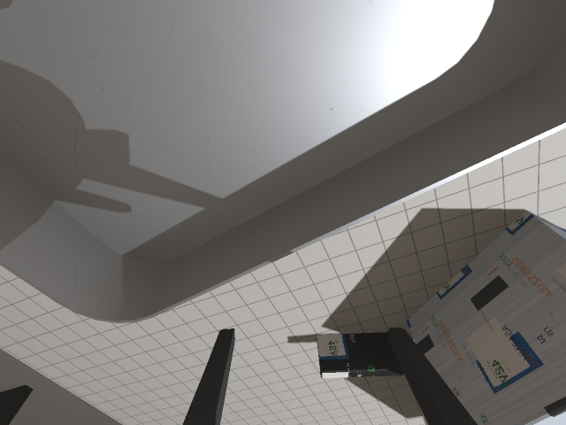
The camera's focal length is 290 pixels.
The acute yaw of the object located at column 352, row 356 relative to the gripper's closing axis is 4 deg.
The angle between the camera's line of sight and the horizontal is 58 deg.
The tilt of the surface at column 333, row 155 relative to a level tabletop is 0 deg.
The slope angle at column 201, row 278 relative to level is 90 deg.
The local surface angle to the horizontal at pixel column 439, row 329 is 90 deg.
